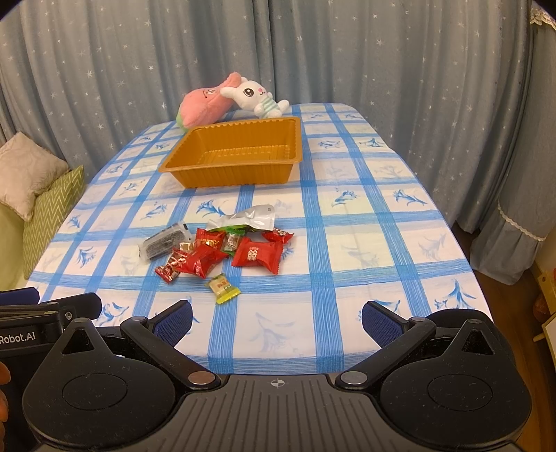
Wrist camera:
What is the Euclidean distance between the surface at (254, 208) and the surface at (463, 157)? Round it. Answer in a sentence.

I get 113 cm.

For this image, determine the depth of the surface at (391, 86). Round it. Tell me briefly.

Close to 80 cm.

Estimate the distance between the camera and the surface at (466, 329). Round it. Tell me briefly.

Roughly 7 cm.

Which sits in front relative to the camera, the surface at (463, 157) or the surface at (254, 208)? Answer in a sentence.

That would be the surface at (254, 208).

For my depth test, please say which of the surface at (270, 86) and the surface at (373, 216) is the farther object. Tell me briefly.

The surface at (270, 86).

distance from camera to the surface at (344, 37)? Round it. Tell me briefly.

Roughly 71 cm.

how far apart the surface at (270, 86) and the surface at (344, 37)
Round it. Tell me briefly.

About 34 cm.

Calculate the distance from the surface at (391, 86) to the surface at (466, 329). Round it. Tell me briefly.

Roughly 103 cm.

